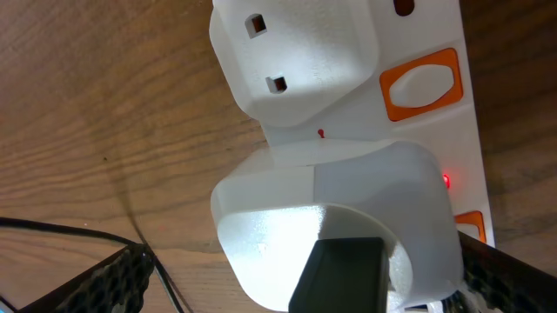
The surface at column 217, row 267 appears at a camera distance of 18.8cm.
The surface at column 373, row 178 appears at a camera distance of 6.7cm.
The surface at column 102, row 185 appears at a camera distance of 19.5cm.
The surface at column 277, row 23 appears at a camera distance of 8.1cm.
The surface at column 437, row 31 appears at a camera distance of 7.4cm.
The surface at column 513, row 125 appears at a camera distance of 9.5cm.
